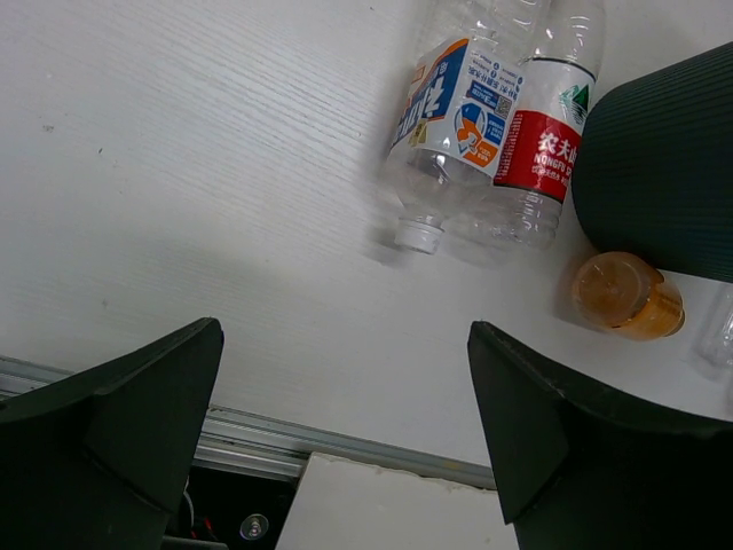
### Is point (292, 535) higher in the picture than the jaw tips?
no

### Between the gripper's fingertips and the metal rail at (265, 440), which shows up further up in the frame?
the gripper's fingertips

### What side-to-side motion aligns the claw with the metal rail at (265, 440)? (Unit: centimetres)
6.2cm to the left

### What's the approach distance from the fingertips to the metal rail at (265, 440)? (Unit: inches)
1.3in

